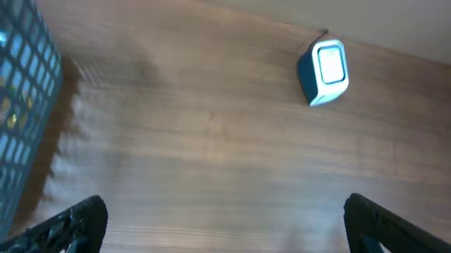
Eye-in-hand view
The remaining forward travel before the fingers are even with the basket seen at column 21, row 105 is 19.7 cm.
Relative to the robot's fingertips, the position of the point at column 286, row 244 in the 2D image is lower.
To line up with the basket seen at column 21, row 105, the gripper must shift left.
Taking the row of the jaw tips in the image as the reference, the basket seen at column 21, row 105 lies above it.
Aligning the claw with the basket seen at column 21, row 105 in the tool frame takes 25.8 cm left and 2.9 cm down.
